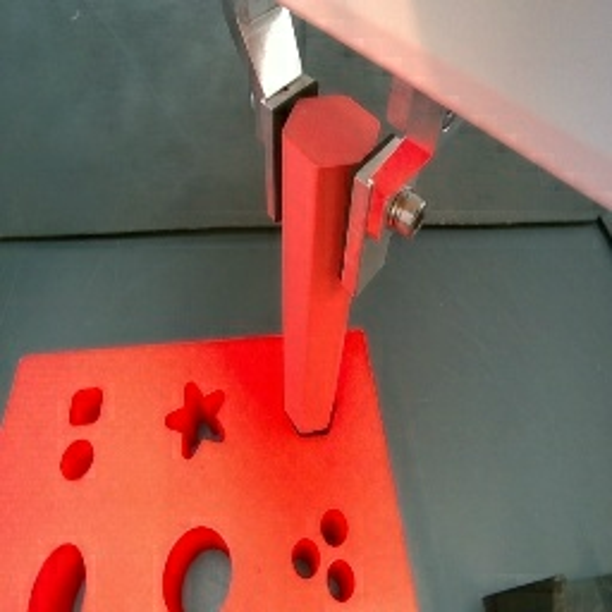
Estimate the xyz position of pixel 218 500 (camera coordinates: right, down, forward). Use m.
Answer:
(-0.045, 0.080, 0.208)

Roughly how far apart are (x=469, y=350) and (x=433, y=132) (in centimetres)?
26.1

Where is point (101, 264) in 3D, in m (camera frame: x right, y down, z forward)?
(-0.180, -0.031, 0.340)

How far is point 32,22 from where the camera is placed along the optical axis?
1.022 ft

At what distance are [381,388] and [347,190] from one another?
20.4 cm

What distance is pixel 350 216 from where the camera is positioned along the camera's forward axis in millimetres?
115

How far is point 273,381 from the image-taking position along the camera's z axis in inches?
9.59

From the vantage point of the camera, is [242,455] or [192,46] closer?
[242,455]

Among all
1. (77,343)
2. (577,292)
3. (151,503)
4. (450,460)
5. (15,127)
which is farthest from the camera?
(577,292)

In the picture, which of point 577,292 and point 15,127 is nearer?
point 15,127

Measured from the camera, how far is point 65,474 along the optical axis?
0.696 ft

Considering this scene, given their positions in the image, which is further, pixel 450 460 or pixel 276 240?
pixel 276 240

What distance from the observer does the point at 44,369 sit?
23.6 centimetres

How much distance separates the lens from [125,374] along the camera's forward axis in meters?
0.239

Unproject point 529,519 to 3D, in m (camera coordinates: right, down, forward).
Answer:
(0.163, 0.112, 0.261)

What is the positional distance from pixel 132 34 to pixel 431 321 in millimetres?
323

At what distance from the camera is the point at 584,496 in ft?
0.890

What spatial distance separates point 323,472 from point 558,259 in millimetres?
319

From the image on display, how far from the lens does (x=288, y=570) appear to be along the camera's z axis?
19.4 cm

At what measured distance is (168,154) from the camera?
0.345 meters

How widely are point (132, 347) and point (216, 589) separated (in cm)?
12.5

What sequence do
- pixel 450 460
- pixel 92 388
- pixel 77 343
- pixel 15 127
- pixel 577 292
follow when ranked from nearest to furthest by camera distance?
pixel 92 388, pixel 450 460, pixel 77 343, pixel 15 127, pixel 577 292
